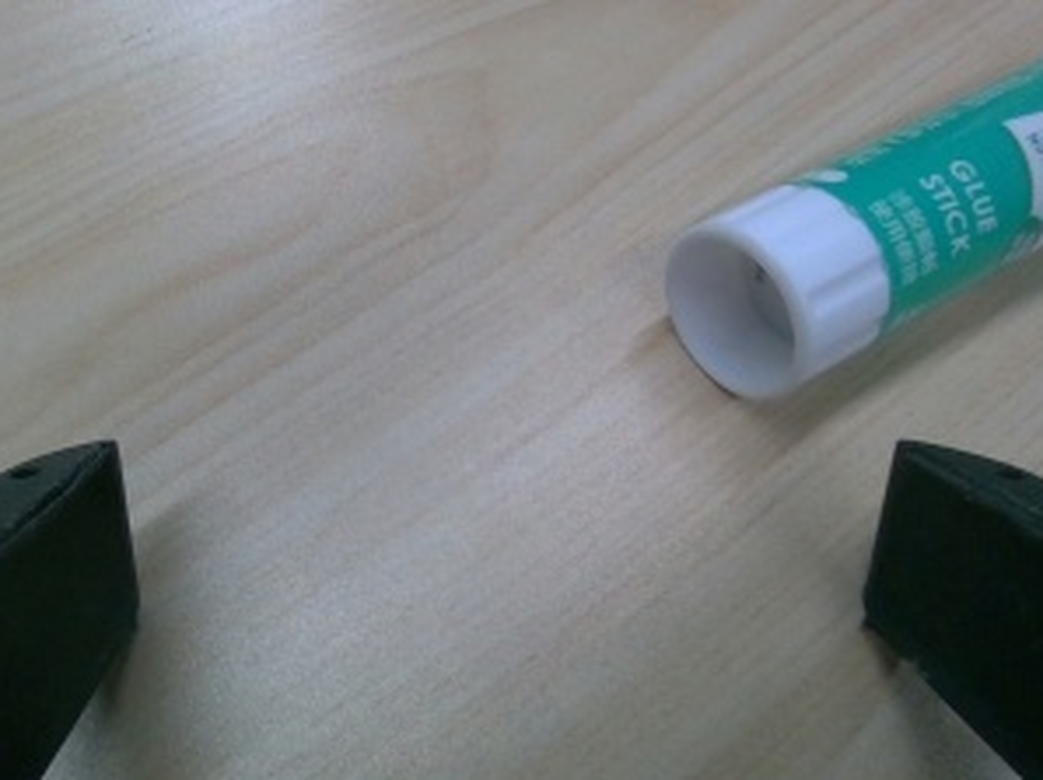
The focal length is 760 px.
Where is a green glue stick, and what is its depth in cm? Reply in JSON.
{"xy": [834, 257], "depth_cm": 9.4}
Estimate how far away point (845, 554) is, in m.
0.103
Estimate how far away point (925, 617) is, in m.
0.077
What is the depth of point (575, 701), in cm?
9.5
